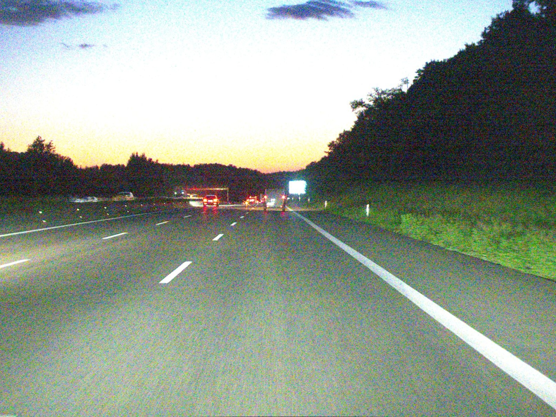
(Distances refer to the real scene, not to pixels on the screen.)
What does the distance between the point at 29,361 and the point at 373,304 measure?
22.3 feet

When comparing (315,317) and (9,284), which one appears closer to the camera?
(315,317)

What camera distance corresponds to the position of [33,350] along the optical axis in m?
11.2

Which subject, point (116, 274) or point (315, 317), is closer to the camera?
point (315, 317)

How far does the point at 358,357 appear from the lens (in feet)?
36.3

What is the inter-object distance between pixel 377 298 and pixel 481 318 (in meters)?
2.88

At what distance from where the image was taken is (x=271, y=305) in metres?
16.0

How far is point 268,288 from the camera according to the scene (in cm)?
1895

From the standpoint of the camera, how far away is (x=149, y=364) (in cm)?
1061

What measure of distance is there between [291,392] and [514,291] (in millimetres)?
10496

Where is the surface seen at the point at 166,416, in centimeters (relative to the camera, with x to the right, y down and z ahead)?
(-76, 141, 813)

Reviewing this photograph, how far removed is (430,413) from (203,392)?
1.79 meters

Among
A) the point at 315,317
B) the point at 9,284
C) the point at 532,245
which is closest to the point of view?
the point at 315,317

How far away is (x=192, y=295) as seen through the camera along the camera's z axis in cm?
1732

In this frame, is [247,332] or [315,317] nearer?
[247,332]

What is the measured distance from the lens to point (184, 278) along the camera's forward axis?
68.3 feet

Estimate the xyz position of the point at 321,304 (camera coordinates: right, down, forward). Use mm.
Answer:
(602, 1300, 16290)

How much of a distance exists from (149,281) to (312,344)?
8157mm

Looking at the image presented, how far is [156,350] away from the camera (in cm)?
1144

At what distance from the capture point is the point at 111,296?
17017 millimetres

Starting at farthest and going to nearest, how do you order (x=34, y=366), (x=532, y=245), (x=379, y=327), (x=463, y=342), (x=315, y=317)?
1. (x=532, y=245)
2. (x=315, y=317)
3. (x=379, y=327)
4. (x=463, y=342)
5. (x=34, y=366)

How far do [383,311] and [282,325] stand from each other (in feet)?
6.93

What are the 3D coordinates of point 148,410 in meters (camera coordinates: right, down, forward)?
(-0.91, 1.40, 8.33)
